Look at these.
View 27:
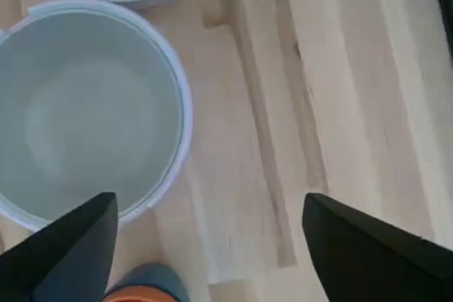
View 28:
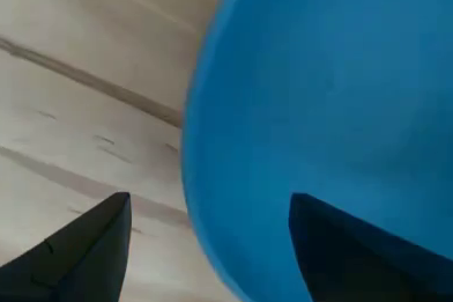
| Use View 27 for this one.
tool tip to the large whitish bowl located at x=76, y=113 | 11.6 inches |
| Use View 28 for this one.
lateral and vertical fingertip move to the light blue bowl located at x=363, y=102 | right: 3.0 inches and up: 0.6 inches |
